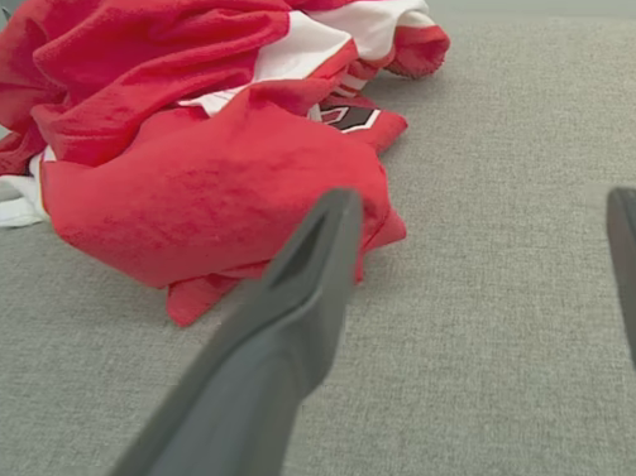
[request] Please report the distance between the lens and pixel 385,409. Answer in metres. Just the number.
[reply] 0.231
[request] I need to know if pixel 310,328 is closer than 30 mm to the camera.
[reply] no
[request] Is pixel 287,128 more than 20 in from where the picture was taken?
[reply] no
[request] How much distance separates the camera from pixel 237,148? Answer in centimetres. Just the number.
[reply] 22.7
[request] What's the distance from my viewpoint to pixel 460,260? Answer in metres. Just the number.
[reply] 0.269
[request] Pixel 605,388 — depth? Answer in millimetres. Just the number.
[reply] 216
